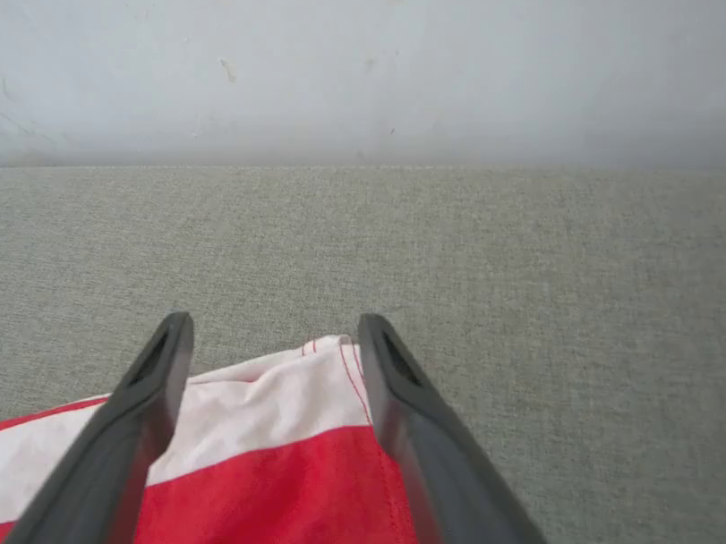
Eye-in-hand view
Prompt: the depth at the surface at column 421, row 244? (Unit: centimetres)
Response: Approx. 22.9 centimetres.

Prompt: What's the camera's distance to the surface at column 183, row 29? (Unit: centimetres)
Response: Approx. 28.7 centimetres.

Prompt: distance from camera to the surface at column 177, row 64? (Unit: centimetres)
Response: Approx. 31.4 centimetres.

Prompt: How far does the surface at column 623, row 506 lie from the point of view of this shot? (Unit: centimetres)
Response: Approx. 16.5 centimetres.

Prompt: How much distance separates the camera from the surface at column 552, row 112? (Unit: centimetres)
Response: Approx. 33.0 centimetres.

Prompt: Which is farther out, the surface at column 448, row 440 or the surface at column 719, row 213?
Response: The surface at column 719, row 213.

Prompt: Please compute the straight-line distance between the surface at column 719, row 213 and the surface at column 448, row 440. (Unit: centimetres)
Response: Approx. 22.2 centimetres.

